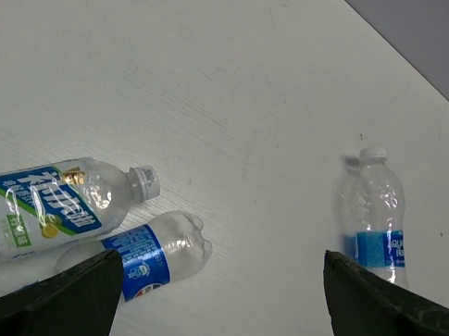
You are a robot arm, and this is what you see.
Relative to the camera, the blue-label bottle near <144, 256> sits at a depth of 0.294m.
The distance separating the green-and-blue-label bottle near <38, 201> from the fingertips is 0.174m.
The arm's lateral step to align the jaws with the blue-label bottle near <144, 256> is 0.068m to the left.
